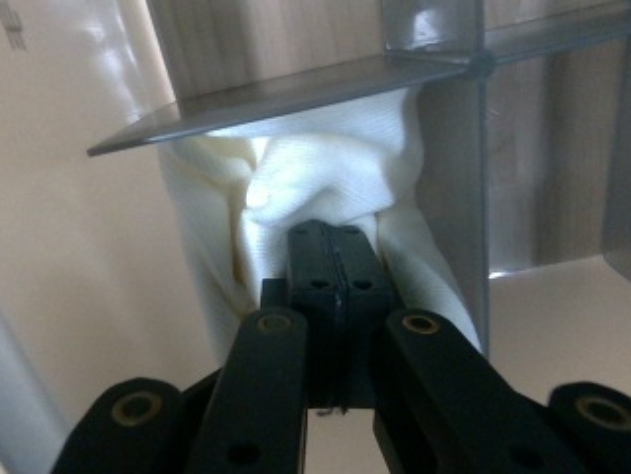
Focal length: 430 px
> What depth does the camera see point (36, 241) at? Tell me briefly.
Seen from the camera, point (36, 241) lies at a depth of 11.8 cm.
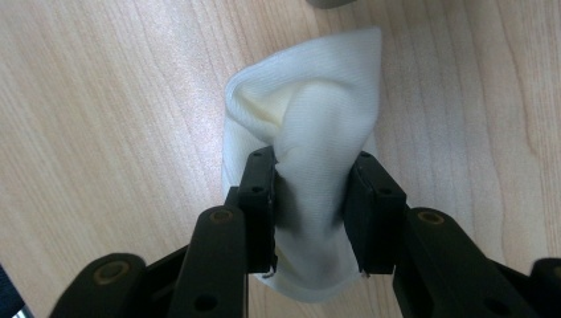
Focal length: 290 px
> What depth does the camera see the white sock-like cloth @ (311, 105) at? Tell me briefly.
Seen from the camera, the white sock-like cloth @ (311, 105) lies at a depth of 8.4 cm.
